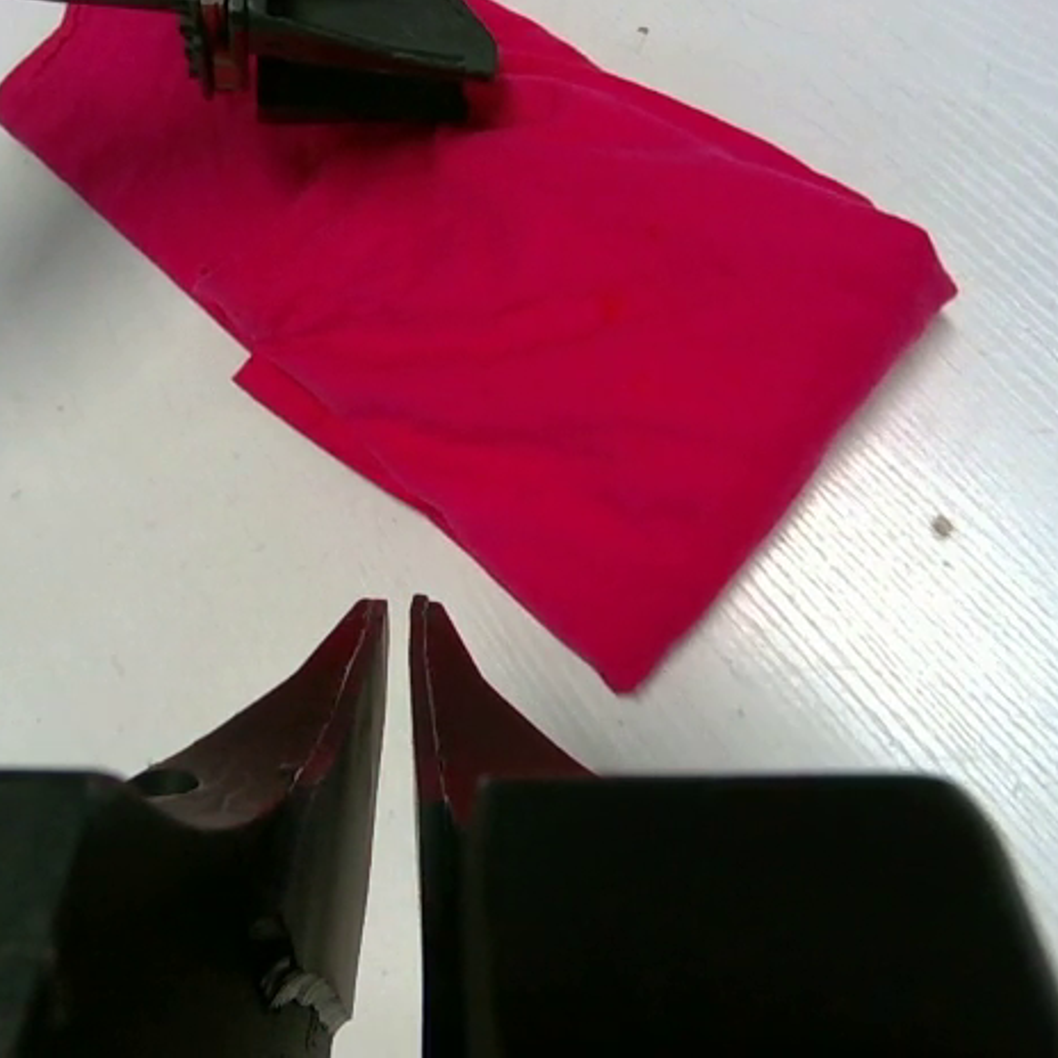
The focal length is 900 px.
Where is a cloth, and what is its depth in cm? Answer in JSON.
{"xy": [580, 318], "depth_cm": 30.0}
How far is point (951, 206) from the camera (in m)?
0.28
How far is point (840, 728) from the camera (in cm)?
26.7
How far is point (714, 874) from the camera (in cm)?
3.1
